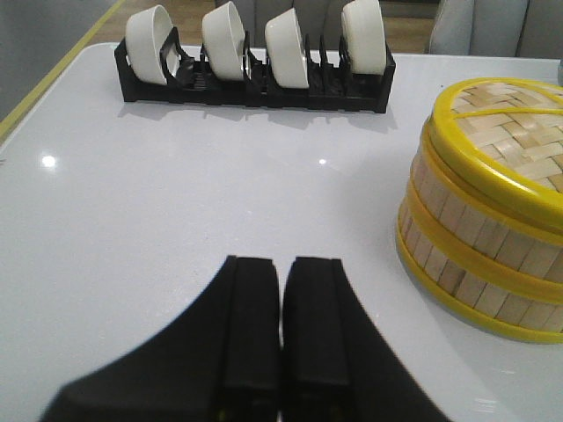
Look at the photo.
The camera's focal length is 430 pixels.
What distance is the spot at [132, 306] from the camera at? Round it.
About 0.39 metres.
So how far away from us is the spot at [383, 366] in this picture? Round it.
It's about 0.08 metres away.
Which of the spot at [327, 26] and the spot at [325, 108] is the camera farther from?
That would be the spot at [327, 26].
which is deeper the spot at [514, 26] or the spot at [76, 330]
The spot at [514, 26], I'd say.
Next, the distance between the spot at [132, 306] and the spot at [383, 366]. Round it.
Around 0.35 metres.
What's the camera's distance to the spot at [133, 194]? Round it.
The depth is 0.50 metres.
